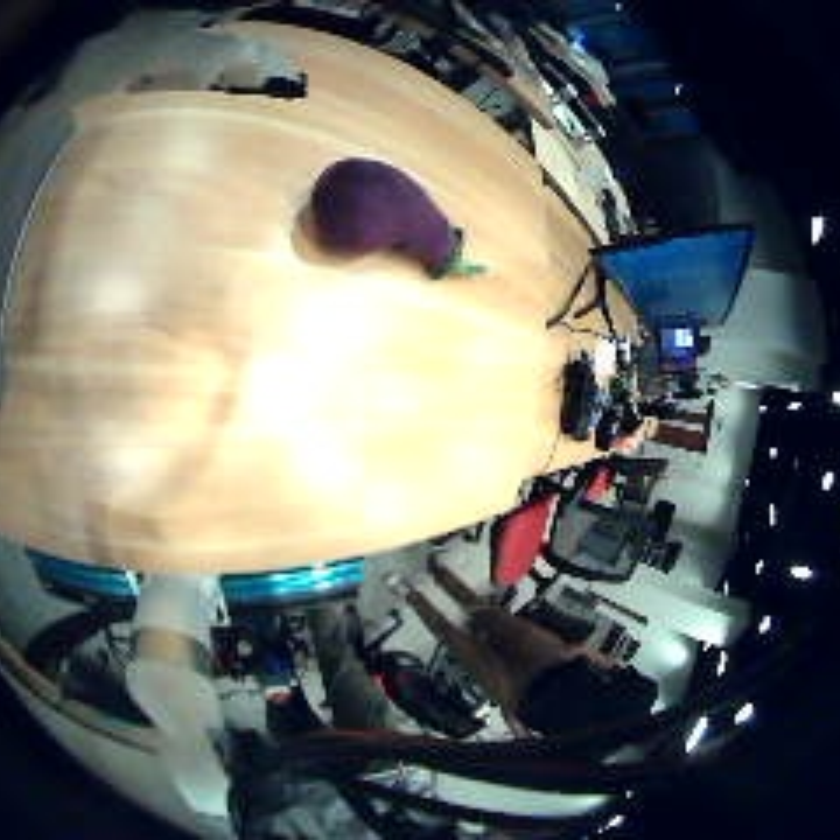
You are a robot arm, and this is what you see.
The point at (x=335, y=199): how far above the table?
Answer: 6.4 cm
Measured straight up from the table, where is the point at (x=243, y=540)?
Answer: 0.0 cm
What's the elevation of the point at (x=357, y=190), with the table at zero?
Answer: 7.5 cm
